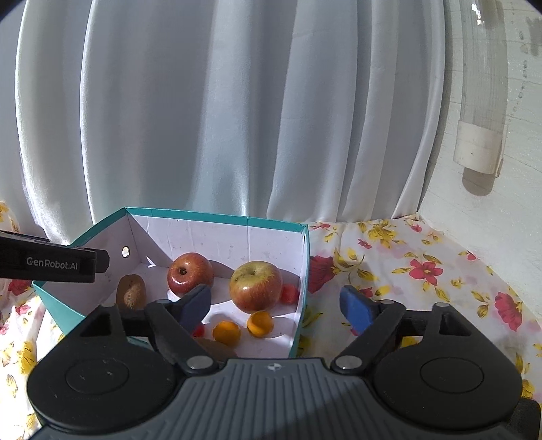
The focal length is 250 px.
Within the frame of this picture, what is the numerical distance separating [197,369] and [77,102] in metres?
0.466

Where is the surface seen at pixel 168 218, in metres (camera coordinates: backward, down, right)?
(-0.347, -0.014, -0.153)

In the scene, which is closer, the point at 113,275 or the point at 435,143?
the point at 113,275

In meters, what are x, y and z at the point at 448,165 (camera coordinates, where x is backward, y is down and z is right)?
(-0.463, -0.143, 0.399)

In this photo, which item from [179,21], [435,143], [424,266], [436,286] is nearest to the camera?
[179,21]

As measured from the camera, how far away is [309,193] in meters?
0.492

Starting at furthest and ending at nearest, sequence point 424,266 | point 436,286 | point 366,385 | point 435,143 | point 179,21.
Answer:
point 435,143
point 424,266
point 436,286
point 179,21
point 366,385

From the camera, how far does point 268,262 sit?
0.352 meters

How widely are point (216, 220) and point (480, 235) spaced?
1.666 feet

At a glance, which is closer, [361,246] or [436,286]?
[436,286]

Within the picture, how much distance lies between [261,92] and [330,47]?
0.476ft

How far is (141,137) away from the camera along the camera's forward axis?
35.8 centimetres

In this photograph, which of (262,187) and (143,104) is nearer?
(143,104)

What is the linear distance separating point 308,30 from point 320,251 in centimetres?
39.2

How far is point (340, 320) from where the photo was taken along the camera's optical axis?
308 mm

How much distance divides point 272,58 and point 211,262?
344mm

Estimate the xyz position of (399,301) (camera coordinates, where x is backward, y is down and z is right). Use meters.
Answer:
(-0.334, 0.109, 0.189)

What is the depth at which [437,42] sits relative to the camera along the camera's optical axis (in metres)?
0.336

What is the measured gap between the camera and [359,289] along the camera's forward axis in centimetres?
36.0

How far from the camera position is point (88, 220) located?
39.9 cm

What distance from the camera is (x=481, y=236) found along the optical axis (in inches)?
15.34

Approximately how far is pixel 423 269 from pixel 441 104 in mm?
367

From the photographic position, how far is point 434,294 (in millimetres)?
341
